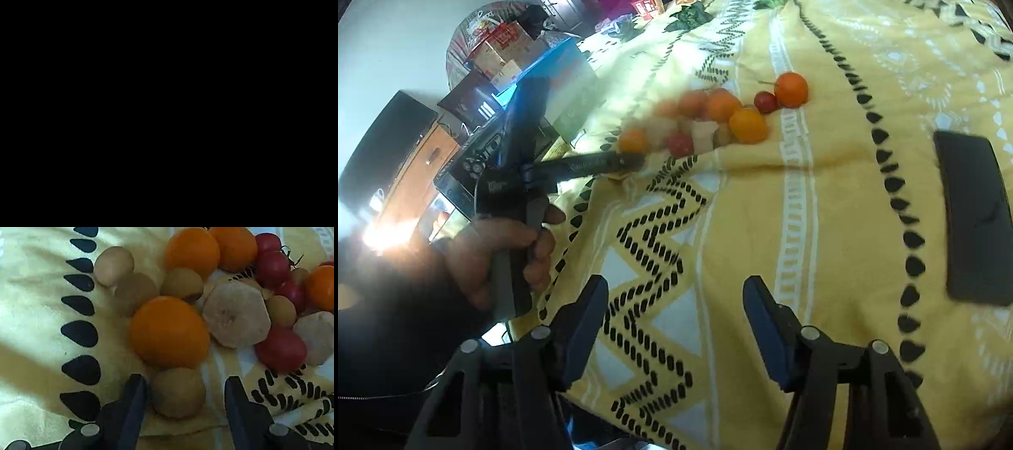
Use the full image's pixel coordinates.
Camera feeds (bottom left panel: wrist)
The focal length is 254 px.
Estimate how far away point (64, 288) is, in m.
0.124
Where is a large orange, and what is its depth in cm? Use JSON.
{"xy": [169, 331], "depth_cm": 11.2}
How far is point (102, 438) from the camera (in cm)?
7.4
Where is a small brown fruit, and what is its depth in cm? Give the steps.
Location: (178, 392)
Endpoints: (150, 393), (206, 393)
Size in pixels = 206 - 150 = 56 px
Physical size ~ 2.5 cm
Depth = focal length * physical size / size in pixels = 254 * 2.5 / 56 = 11.3 cm
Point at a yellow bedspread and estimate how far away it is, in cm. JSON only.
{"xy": [24, 291], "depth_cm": 11.3}
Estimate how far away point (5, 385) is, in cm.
8.8
